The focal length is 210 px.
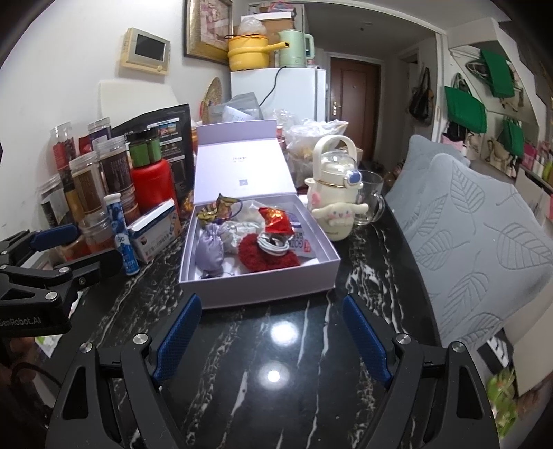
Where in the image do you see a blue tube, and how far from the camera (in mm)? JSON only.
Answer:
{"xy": [121, 238], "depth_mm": 303}

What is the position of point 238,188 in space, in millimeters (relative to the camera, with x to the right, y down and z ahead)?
(-72, -103, 450)

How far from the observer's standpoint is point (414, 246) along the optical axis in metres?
0.463

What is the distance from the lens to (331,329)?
0.255 m

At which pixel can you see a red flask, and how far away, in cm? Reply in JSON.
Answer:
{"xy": [152, 187], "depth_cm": 38.7}

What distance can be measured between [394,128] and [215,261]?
11.201ft

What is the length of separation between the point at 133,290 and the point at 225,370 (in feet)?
0.708

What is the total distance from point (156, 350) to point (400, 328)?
30.1 centimetres

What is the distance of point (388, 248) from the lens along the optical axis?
0.388 metres

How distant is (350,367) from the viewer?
0.681ft

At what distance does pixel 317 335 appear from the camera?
0.821 ft

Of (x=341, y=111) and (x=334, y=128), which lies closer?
(x=334, y=128)

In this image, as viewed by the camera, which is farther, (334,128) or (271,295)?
(334,128)

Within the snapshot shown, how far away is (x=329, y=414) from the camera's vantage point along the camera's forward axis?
0.532ft

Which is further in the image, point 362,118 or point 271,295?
point 362,118

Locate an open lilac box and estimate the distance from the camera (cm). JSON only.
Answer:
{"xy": [259, 292], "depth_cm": 28.4}

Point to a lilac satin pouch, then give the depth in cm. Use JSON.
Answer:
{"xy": [209, 250], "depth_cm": 32.1}

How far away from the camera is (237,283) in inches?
10.50

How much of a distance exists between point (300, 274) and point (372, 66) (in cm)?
414.3

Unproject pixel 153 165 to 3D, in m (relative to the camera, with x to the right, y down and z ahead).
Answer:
(-0.248, -0.145, 0.377)

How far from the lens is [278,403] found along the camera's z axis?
17.7cm

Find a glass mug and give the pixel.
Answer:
(372, 199)

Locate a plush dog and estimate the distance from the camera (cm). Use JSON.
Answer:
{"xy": [337, 207], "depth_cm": 34.0}
